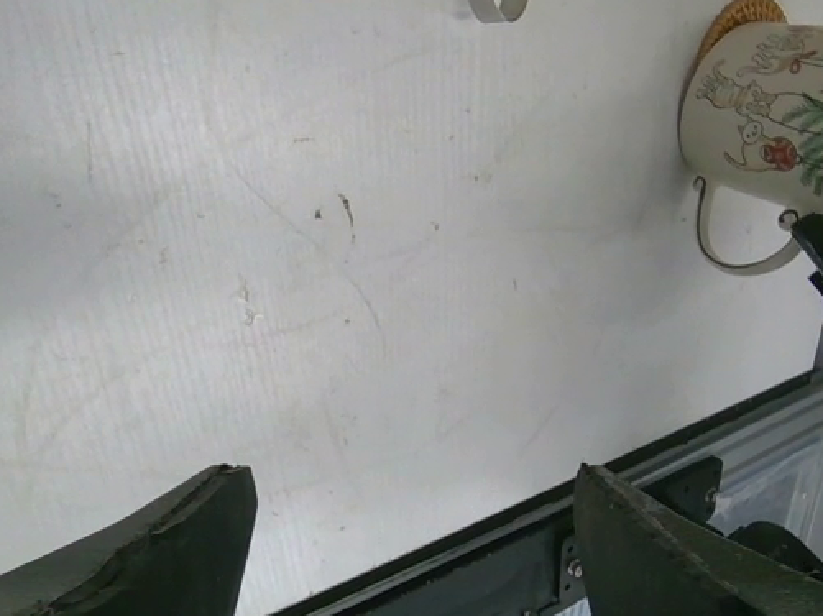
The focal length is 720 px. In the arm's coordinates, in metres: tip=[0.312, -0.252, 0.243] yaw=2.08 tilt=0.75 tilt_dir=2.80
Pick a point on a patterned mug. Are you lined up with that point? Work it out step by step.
Patterned mug: at (815, 104)
Where the gripper would land, going straight down: (132, 270)
Error right in the image: about 0.350 m
Error up in the image: about 0.067 m
Image right, in the arm's axes = (cos(yaw), sin(yaw)) = (cos(2.08), sin(2.08)) = (-0.487, 0.873)
Image up, in the arm's axes = (-sin(yaw), cos(yaw)) = (-0.873, -0.487)
Move = error right * image right + error up * image up = 0.350 * (-0.487, 0.873) + 0.067 * (-0.873, -0.487) = (-0.229, 0.273) m
Goal = tip + move = (0.312, -0.252) + (-0.229, 0.273) = (0.083, 0.021) m
Distance to move = sqrt((-0.229)^2 + 0.273^2) = 0.356 m
Lined up (within 0.02 m)? 0.356 >= 0.02, so no
